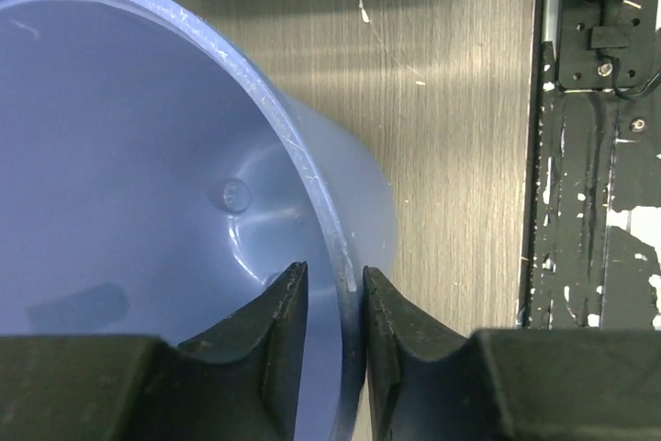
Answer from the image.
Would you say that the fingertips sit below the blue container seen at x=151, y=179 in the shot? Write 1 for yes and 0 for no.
1
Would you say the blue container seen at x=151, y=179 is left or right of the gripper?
left
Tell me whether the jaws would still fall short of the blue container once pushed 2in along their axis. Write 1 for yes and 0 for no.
1
